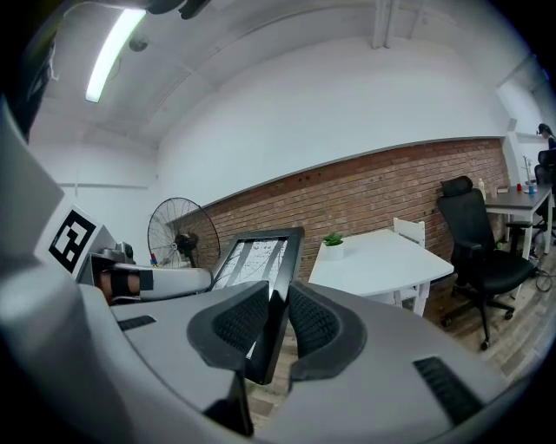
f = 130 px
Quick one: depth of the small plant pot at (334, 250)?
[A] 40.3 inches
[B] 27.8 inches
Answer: [B] 27.8 inches
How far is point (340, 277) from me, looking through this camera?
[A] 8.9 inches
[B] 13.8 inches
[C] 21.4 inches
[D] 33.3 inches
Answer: [C] 21.4 inches
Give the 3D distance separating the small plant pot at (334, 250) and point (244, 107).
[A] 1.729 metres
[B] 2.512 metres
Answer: [A] 1.729 metres
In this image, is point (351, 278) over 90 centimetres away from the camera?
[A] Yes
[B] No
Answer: [B] No
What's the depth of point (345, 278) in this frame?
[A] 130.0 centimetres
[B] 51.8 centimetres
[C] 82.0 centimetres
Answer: [B] 51.8 centimetres
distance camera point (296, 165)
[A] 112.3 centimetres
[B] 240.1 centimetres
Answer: [A] 112.3 centimetres
